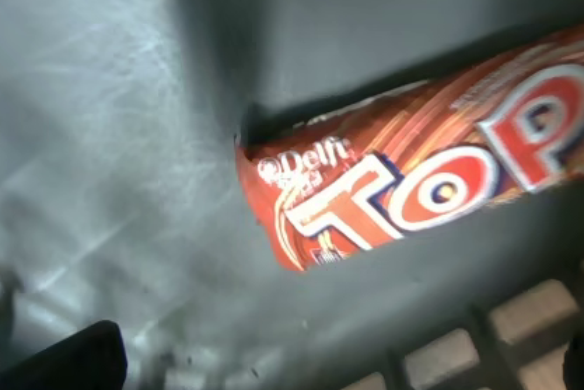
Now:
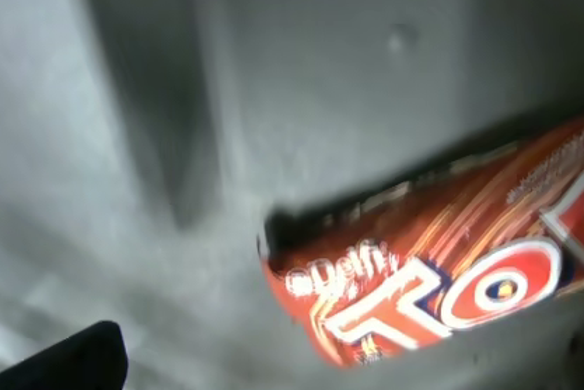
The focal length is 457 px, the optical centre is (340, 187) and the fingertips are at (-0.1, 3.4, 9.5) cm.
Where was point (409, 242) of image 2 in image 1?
[367, 139]
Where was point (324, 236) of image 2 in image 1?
[294, 133]
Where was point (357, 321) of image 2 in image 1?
[316, 215]
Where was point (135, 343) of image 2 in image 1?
[106, 238]
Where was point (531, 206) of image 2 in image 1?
[472, 116]
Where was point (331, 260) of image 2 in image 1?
[299, 152]
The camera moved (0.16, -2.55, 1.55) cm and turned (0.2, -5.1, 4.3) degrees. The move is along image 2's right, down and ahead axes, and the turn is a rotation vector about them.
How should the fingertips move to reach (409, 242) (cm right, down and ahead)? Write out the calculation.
In image 1: (367, 139)
Lens distortion: small
Without the rotation = (367, 139) rotated by (-0.2, 5.1, -4.3) degrees = (404, 137)
Parallax in y = 137 - 242 = -105 px
Pixels from centre = 137 - 187 = -50 px
Depth = (focal length * move down - pixels from centre * move ahead) / parallax = (457 * (-2.55) - (-50) * 1.55) / (-105) = (-1165.35 - (-77.5)) / (-105) = -1087.85 / (-105) = 10.4 cm
Right of the camera = (x - centre x) * depth / focal length = (409 - 340) * 10.4 / 457 = 1.6 cm
Down from the camera = (y - centre y) * depth / focal length = (242 - 187) * 10.4 / 457 = 1.3 cm
From the fingertips = (right, down, depth) - fingertips = (1.6, 1.3, 10.4) - (-0.1, 3.4, 9.5) = (1.7, -2.1, 0.9) cm
Is that point where the fingertips would close? no
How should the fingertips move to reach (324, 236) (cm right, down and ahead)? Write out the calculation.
In image 1: (294, 133)
Lens distortion: small
Without the rotation = (294, 133) rotated by (-0.2, 5.1, -4.3) degrees = (331, 137)
Parallax in y = 137 - 236 = -99 px
Pixels from centre = 137 - 187 = -50 px
Depth = (focal length * move down - pixels from centre * move ahead) / parallax = (457 * (-2.55) - (-50) * 1.55) / (-99) = (-1165.35 - (-77.5)) / (-99) = -1087.85 / (-99) = 11.0 cm
Right of the camera = (x - centre x) * depth / focal length = (324 - 340) * 11.0 / 457 = -0.4 cm
Down from the camera = (y - centre y) * depth / focal length = (236 - 187) * 11.0 / 457 = 1.2 cm
From the fingertips = (right, down, depth) - fingertips = (-0.4, 1.2, 11.0) - (-0.1, 3.4, 9.5) = (-0.3, -2.2, 1.5) cm
Is that point where the fingertips would close? no
